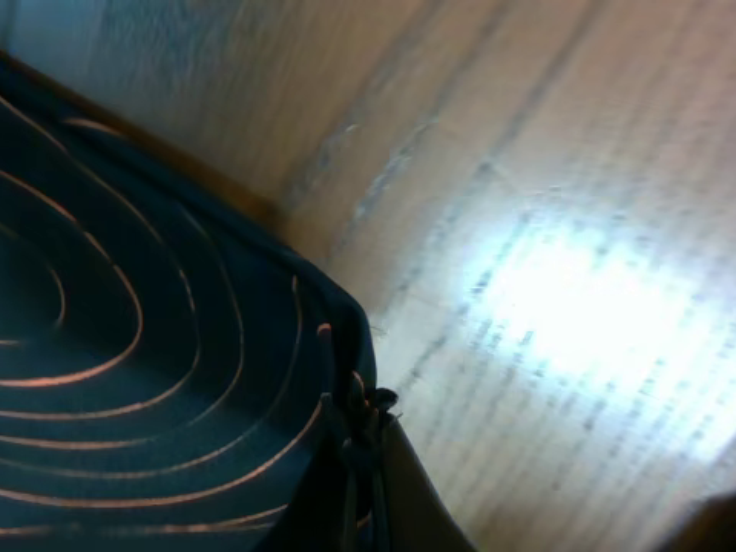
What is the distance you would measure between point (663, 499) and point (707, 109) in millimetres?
106

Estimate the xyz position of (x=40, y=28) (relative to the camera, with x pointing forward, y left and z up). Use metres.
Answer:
(0.093, 0.063, 0.047)

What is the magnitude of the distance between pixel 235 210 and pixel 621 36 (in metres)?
0.086

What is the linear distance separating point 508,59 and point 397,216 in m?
0.039

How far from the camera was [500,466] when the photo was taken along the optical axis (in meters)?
0.135

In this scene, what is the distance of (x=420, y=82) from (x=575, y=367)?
7.8 cm

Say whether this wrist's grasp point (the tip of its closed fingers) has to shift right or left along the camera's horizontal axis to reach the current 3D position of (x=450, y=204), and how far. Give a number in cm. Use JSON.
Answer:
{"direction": "right", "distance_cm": 2.0}

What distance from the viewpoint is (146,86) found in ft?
0.321

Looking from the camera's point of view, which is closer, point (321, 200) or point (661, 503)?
point (321, 200)

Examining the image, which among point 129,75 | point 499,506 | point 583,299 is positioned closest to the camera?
point 129,75

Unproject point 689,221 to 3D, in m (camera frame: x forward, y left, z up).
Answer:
(0.113, -0.073, 0.012)

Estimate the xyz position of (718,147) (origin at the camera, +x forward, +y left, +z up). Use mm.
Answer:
(107, -76, 28)

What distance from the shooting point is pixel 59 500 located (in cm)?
13.4

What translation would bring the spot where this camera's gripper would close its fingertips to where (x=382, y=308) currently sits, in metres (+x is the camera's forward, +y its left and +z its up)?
(0.022, -0.005, 0.027)

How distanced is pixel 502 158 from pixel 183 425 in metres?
0.101

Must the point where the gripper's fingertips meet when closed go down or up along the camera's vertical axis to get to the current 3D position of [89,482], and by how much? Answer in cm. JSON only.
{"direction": "down", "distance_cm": 2.1}

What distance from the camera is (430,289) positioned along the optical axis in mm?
116

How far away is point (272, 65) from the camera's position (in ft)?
0.320

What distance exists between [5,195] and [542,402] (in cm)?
13.4

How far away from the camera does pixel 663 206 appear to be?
11.1 centimetres

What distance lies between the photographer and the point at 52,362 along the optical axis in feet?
0.391

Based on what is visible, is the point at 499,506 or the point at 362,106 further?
the point at 499,506

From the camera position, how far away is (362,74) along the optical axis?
9.9 cm

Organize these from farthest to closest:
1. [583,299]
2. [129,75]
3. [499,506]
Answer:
1. [499,506]
2. [583,299]
3. [129,75]

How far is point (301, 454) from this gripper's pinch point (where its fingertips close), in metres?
0.041

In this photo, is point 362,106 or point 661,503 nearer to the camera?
point 362,106

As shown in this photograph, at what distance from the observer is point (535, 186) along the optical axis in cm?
10.8
